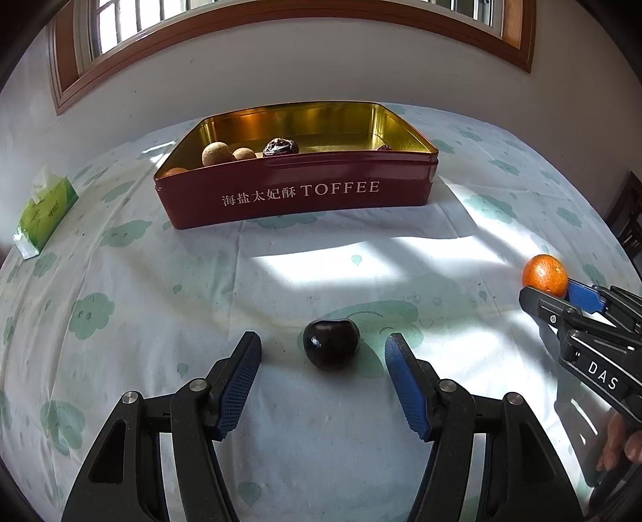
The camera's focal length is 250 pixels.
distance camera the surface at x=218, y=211 7 in
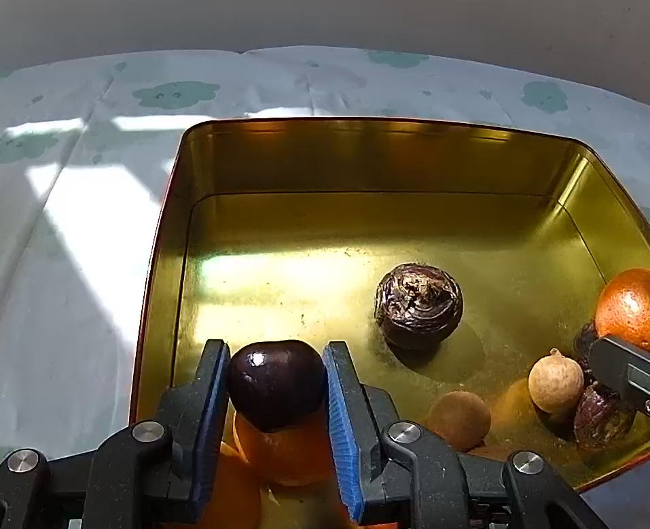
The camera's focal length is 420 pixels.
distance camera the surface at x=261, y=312 7 in
